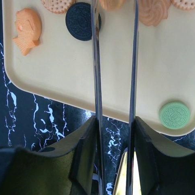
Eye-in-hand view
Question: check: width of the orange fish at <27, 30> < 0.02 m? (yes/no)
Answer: No

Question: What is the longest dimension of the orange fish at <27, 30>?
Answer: ~0.064 m

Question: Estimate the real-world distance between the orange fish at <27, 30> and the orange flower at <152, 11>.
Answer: ~0.165 m

